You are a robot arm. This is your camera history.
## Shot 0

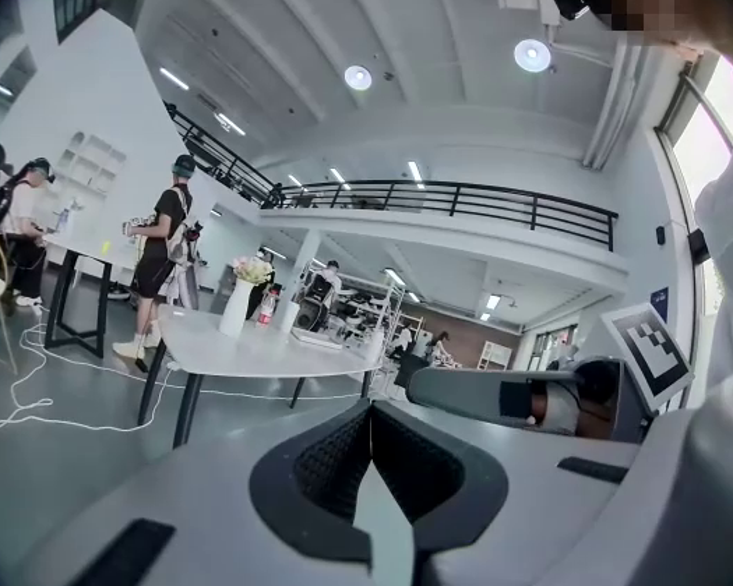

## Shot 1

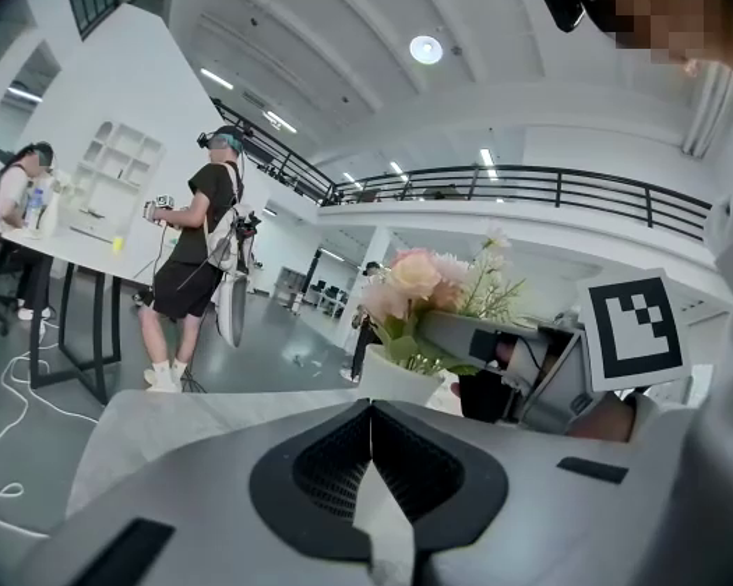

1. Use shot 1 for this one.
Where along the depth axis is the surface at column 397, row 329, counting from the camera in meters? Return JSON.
{"result_m": 0.20}
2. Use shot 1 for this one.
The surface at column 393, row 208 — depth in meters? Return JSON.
{"result_m": 3.69}
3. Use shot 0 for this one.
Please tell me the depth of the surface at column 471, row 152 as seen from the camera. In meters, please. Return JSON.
{"result_m": 3.76}
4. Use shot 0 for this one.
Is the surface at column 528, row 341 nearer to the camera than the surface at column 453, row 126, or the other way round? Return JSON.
{"result": "surface at column 453, row 126"}
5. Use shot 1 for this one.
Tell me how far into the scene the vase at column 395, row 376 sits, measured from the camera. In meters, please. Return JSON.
{"result_m": 0.16}
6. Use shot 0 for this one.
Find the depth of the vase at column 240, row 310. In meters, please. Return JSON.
{"result_m": 0.81}
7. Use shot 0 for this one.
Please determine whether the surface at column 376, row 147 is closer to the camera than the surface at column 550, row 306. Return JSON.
{"result": false}
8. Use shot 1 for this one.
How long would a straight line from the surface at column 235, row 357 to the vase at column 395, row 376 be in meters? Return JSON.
{"result_m": 2.62}
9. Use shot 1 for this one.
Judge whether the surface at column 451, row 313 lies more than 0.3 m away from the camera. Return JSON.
{"result": false}
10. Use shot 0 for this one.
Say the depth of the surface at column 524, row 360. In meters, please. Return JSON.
{"result_m": 5.67}
